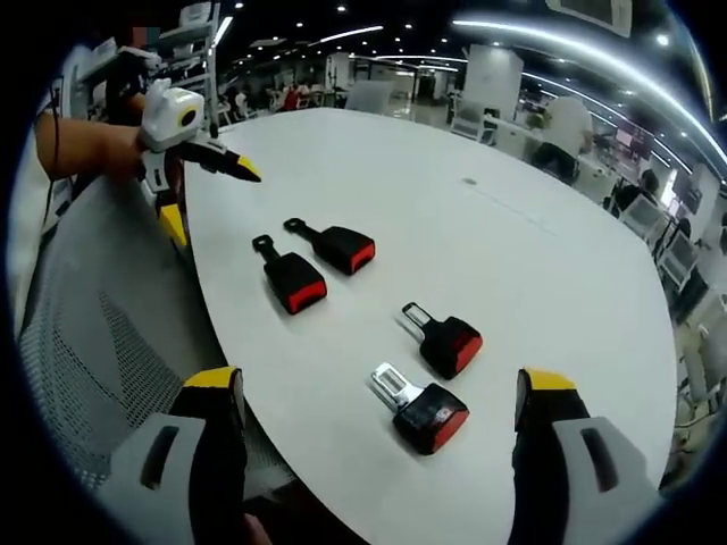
What's the depth to point [544, 350], in centimetres? -> approximately 23.3 centimetres
What's the depth to point [306, 386], in centimetres? -> approximately 19.6 centimetres
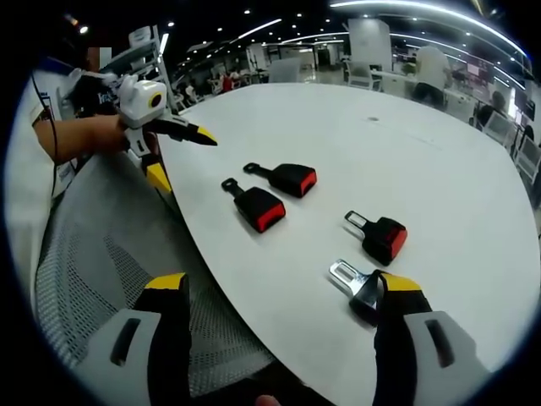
What's the depth to point [238, 64], in centimetres? -> approximately 359.2 centimetres
What's the depth to point [274, 317], in centimetres? -> approximately 16.6 centimetres
